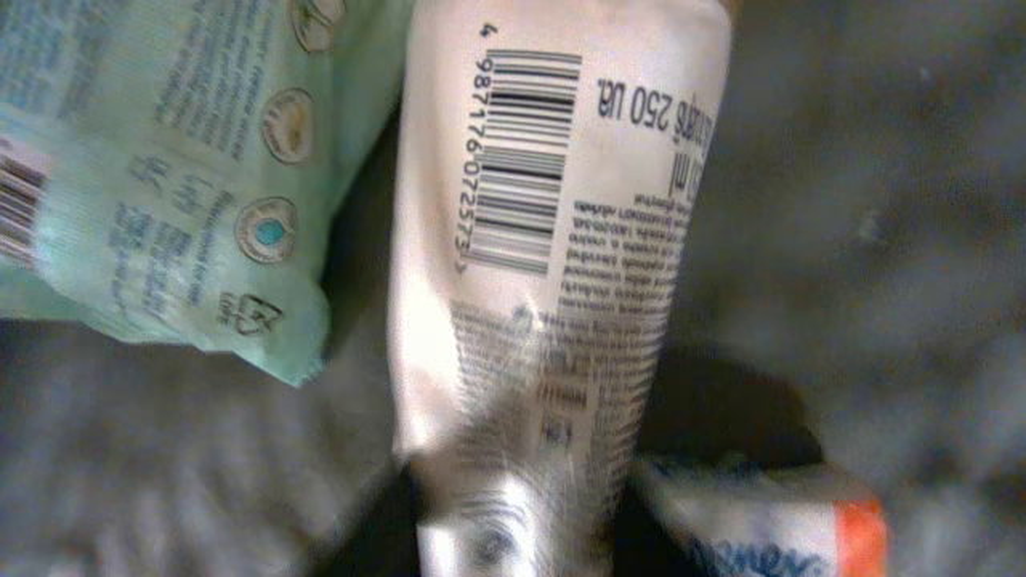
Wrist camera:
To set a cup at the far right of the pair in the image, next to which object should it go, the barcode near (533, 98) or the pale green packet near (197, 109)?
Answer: The barcode
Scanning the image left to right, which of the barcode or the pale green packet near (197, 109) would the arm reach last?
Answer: The barcode
